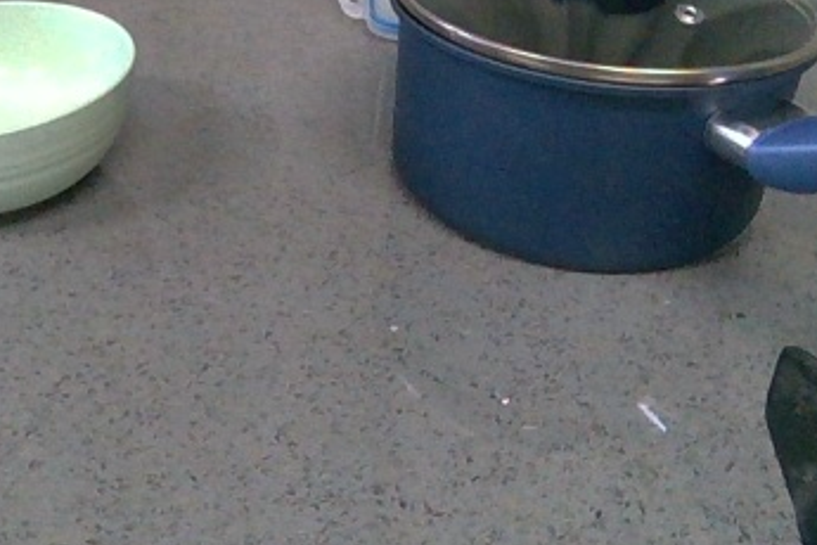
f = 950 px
(1) Tell me whether the jaws would still fall short of the long handle at pixel x=796, y=152 once pushed 10 cm along their axis.
A. No
B. Yes
Solution: B
(2) Left or right: where is the long handle at pixel x=796, y=152 relative to the jaws?
A. right
B. left
Solution: A
